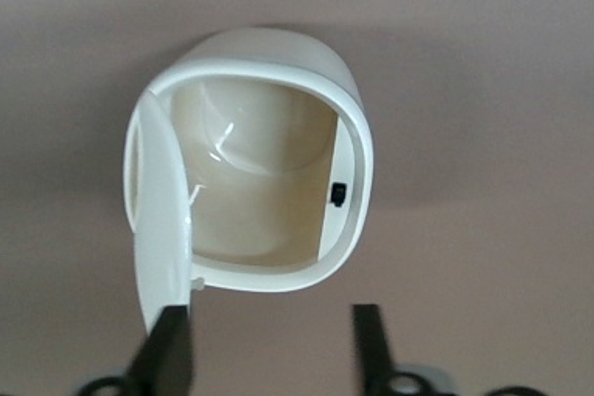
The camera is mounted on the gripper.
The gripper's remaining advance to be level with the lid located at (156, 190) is 157 mm.
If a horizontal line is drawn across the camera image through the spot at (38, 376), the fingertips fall above it.
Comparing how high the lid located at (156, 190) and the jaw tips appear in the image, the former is higher.
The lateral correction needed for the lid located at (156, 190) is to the left.
